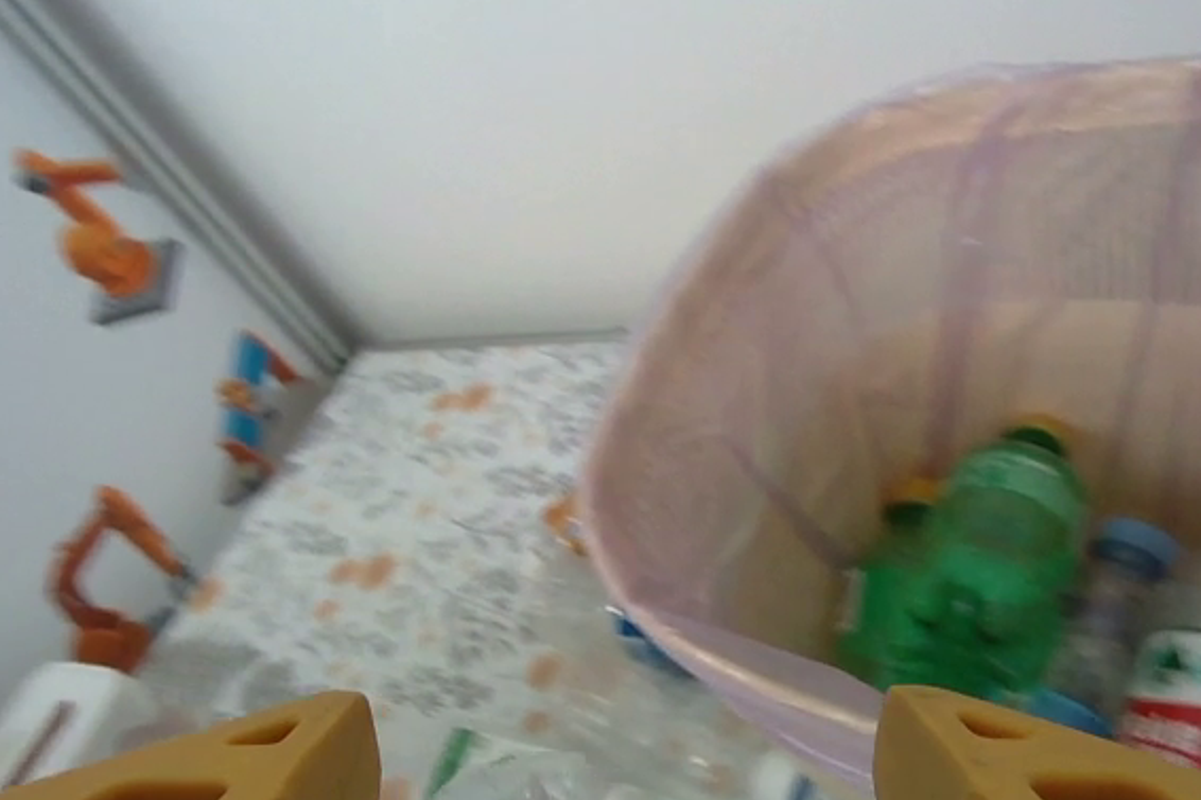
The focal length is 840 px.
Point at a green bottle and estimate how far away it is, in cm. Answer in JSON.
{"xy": [985, 552], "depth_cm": 32.9}
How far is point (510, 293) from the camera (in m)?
0.897
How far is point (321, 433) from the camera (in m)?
0.928
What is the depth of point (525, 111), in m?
0.695
